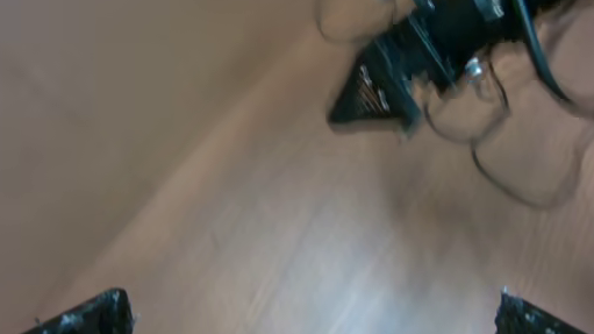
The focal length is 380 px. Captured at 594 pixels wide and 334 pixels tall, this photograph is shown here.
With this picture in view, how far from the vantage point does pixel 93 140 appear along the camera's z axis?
21.53 inches

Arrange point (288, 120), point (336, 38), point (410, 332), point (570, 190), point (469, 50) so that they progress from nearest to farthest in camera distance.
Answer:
point (469, 50) → point (410, 332) → point (570, 190) → point (288, 120) → point (336, 38)

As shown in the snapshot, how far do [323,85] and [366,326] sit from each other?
0.428m

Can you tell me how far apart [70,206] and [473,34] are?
0.565 metres

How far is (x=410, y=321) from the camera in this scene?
486mm

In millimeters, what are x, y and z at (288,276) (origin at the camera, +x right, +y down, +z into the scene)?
(-11, 160, 548)

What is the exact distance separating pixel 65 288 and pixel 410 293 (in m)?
0.533

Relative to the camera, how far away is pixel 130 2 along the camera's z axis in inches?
19.79

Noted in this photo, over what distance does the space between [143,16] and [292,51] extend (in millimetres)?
316

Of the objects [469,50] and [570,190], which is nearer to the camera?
[469,50]

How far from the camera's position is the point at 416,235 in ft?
1.772

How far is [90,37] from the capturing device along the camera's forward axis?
48.2 centimetres

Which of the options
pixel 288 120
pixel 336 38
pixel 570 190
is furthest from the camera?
pixel 336 38

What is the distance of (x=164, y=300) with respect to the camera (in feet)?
1.863

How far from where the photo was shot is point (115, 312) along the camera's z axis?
0.293ft

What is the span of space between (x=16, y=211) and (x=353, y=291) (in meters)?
0.457

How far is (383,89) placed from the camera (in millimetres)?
263

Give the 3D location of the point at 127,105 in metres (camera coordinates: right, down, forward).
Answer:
(-0.245, -0.089, 0.566)

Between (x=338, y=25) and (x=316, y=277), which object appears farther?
(x=338, y=25)

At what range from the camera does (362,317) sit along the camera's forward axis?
0.501 meters

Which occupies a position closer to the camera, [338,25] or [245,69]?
[245,69]

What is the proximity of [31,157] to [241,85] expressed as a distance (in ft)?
1.184

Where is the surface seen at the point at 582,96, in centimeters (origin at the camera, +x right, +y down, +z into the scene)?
(47.5, -11.8, 59.7)
